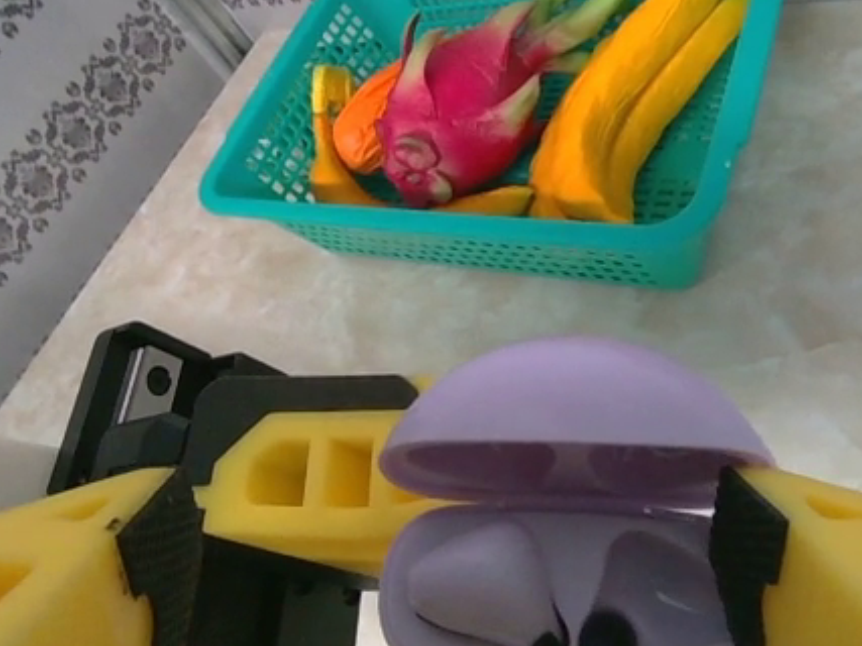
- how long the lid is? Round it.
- 4 centimetres
